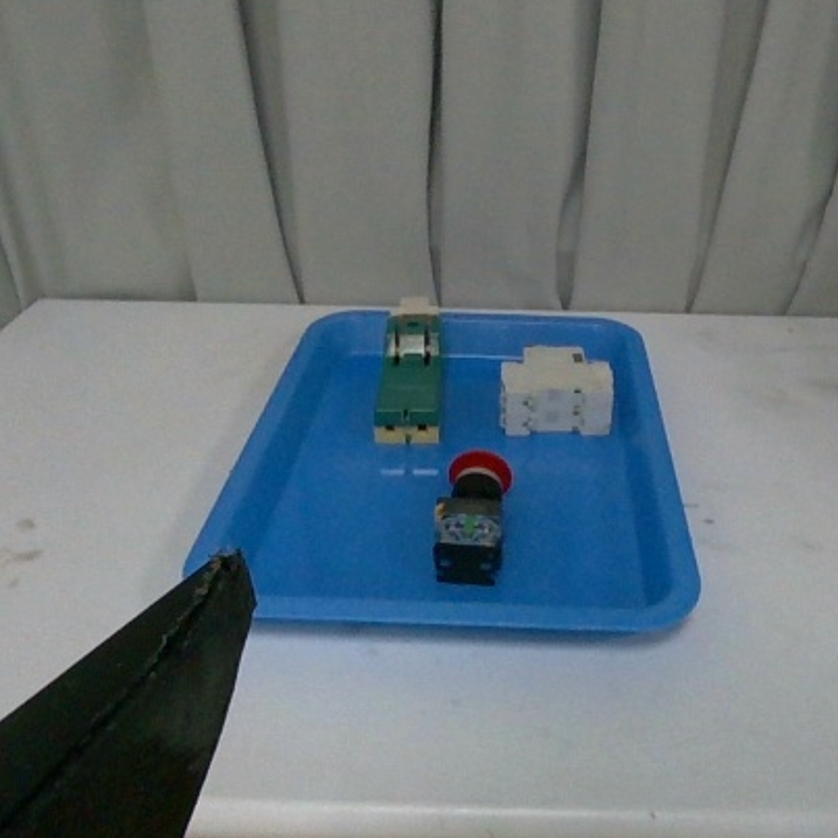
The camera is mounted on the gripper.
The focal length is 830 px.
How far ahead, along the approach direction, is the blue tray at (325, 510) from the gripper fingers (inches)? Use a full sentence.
Ignoring sideways offset, the blue tray at (325, 510) is ahead of the fingertips along the gripper's pointing direction by 13.1 in.
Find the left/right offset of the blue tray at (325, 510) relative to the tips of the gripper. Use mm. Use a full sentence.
I need to move sideways to line up with the blue tray at (325, 510), and the move is 116 mm to the left.
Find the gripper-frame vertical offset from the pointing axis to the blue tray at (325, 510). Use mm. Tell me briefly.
Move the gripper 255 mm down.
